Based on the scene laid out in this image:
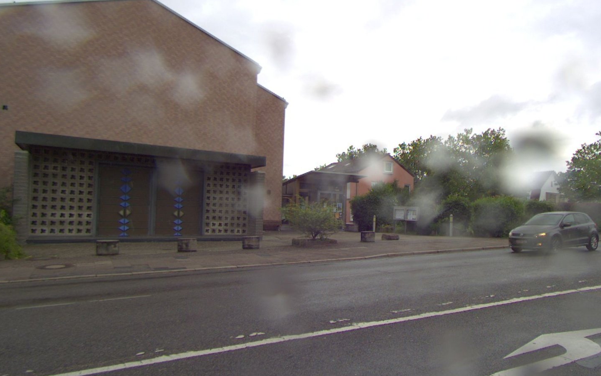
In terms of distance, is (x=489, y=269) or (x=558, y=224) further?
(x=558, y=224)

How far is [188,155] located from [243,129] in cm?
654

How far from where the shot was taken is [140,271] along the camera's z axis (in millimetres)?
10305

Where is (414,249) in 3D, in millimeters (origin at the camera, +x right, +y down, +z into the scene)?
(4017, 2091, 14148)

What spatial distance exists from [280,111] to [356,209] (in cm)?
875

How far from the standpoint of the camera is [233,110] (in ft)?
81.9

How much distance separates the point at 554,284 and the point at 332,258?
6.38m

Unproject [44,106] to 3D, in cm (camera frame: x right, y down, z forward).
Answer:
(-1188, -366, 2085)

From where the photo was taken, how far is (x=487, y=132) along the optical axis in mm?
64497

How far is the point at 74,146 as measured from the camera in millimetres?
18037

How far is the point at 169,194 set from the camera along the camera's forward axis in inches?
780

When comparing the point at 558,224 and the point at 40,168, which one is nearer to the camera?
the point at 558,224

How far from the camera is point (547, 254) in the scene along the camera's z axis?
38.8ft

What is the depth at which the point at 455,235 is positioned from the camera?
19075 millimetres

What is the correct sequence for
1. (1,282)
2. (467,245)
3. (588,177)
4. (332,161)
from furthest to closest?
(332,161), (588,177), (467,245), (1,282)

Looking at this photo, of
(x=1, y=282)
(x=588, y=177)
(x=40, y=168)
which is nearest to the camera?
(x=1, y=282)

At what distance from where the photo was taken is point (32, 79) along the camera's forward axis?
815 inches

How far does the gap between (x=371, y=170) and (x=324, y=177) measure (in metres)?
22.5

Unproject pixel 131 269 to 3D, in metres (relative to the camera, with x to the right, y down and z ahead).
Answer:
(-3.98, 1.89, 10.27)

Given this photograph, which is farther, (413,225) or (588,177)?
(588,177)

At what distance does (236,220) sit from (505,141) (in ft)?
177

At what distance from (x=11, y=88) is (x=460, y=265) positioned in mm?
20844

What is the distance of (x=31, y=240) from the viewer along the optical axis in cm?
1626
